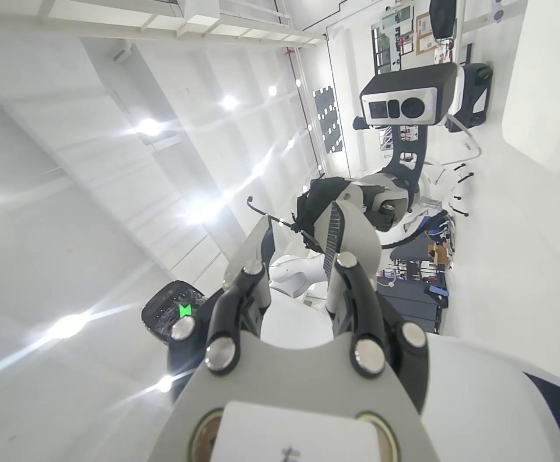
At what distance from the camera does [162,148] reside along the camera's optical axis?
3.18m

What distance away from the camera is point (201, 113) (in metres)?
3.60

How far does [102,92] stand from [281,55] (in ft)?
16.15

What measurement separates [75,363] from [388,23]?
26.882 feet

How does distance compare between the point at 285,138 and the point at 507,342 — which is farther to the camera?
the point at 285,138

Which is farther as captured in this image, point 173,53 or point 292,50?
point 292,50

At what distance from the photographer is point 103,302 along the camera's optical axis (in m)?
2.52

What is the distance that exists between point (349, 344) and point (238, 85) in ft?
18.00

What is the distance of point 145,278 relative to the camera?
301.1cm

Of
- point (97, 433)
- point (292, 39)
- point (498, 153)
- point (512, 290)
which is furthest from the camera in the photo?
point (292, 39)

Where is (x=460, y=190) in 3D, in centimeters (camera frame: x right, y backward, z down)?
(250.3, -298.8, -39.8)

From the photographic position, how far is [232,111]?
13.776ft

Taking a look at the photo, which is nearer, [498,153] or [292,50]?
[498,153]

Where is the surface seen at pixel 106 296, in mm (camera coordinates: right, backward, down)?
(-2485, -2548, 1053)

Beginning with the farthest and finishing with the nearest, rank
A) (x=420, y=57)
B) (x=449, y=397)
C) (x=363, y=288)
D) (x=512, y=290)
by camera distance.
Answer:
1. (x=420, y=57)
2. (x=512, y=290)
3. (x=449, y=397)
4. (x=363, y=288)

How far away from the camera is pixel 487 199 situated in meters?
2.19

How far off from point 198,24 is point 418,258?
550.3 centimetres

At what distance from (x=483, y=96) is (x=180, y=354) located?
3.20m

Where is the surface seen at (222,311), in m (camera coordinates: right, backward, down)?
(-0.030, -0.077, 0.038)

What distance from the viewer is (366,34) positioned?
506.4cm

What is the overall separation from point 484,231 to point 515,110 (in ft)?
8.22

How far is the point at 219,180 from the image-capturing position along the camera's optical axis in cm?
381.0

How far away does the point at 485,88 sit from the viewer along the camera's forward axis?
2024mm
